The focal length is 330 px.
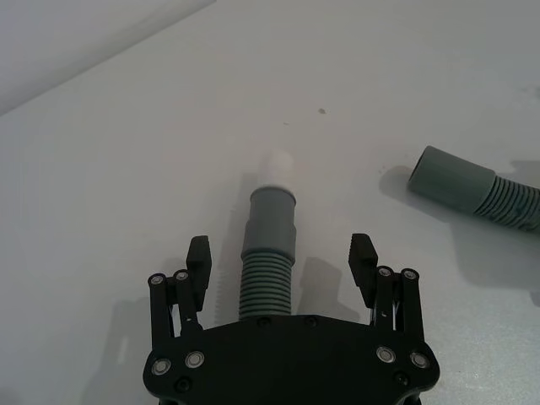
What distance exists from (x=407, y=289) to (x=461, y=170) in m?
0.094

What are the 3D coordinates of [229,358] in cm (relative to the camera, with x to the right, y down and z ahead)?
(-1.1, 4.3, 9.1)

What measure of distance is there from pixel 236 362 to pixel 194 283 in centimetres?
5.9

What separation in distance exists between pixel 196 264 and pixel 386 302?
8.1cm

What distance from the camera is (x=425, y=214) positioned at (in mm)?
195

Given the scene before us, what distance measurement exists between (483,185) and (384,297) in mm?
103

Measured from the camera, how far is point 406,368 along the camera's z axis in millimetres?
91

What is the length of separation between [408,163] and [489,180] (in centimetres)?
4.9

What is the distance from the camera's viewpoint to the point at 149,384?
8.6 cm

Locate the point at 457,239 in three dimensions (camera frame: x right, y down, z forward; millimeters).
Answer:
(107, 20, 187)

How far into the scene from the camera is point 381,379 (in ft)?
0.286

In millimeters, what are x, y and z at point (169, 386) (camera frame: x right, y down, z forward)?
(-26, 47, 85)

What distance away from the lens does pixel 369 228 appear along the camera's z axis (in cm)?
18.8

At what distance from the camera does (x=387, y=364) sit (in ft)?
0.301

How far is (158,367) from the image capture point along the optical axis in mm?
91

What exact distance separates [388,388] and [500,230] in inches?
6.21

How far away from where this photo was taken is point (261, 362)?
0.089 metres

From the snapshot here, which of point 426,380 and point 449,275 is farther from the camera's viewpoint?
point 449,275

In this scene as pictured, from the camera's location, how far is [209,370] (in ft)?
0.288
